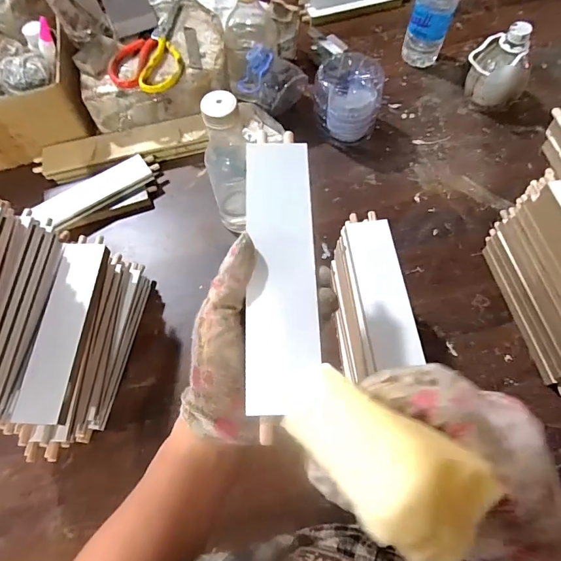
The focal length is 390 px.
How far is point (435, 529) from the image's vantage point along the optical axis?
0.157 meters

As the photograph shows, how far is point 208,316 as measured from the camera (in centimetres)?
24.1

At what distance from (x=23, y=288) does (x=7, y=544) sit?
0.942 feet

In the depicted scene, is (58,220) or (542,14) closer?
(58,220)

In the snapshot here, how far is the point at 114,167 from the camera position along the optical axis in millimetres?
608

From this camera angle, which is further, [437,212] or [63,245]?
[437,212]

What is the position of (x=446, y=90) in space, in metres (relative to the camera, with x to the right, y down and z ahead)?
(0.294, -0.335, 0.693)

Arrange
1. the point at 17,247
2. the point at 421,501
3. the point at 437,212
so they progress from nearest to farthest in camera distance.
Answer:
the point at 421,501 → the point at 17,247 → the point at 437,212

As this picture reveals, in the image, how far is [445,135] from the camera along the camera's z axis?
25.61 inches

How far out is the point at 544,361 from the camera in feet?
1.561

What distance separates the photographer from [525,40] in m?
0.577

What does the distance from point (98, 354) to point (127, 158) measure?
1.079 ft

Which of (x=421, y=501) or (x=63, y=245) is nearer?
(x=421, y=501)

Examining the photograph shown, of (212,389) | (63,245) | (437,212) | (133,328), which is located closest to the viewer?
(212,389)

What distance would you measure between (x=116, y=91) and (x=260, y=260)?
480 mm

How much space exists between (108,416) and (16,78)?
48.4 centimetres

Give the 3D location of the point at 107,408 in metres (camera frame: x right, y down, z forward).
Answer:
(-0.209, 0.155, 0.474)

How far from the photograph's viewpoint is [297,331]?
0.245 metres

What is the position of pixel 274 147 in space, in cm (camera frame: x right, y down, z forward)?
(-0.5, -9.9, 29.2)

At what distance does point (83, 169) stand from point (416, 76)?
0.594 meters

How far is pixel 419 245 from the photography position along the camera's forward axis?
0.571 metres

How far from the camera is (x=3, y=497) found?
0.446 meters

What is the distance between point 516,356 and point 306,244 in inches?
15.08
